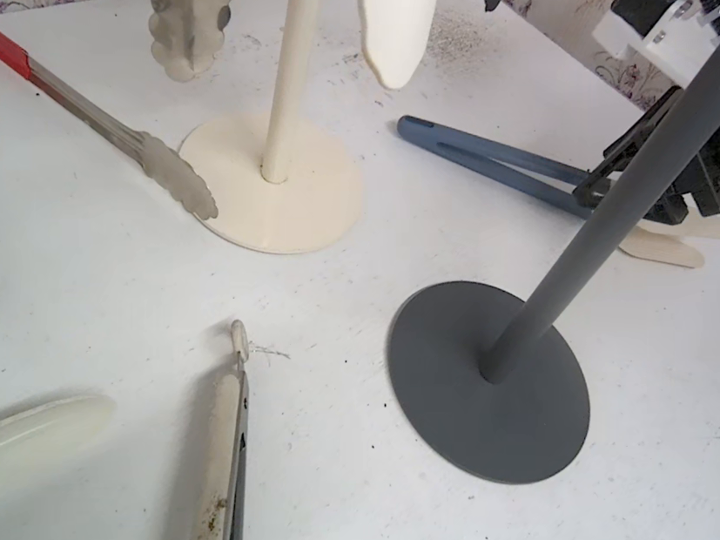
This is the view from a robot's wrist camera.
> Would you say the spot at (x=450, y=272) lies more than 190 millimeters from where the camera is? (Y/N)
Y
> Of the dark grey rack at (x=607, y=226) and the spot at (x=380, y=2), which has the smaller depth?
Should be the spot at (x=380, y=2).
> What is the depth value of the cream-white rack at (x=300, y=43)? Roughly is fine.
Looks like 352 millimeters.
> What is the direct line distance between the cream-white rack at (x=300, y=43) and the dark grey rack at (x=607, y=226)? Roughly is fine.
Estimated: 200 millimeters.
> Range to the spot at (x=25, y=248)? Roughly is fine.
Approximately 353 millimeters.
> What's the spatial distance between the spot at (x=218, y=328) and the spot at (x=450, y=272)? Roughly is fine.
Estimated: 175 millimeters.
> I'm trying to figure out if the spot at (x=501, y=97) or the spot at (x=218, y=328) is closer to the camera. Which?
The spot at (x=218, y=328) is nearer the lens.
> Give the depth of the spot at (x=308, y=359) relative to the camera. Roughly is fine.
It's about 359 millimeters away.
